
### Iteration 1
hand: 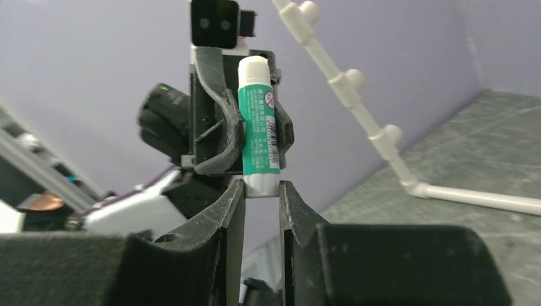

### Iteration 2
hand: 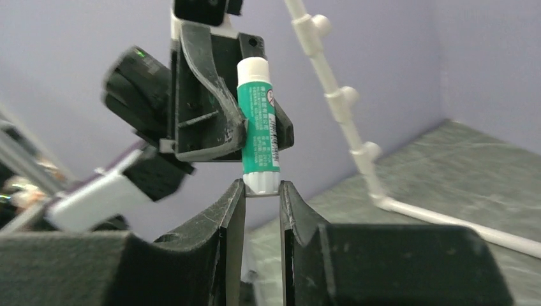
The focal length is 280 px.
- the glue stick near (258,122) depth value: 14.1 cm
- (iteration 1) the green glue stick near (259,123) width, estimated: 1.6 cm
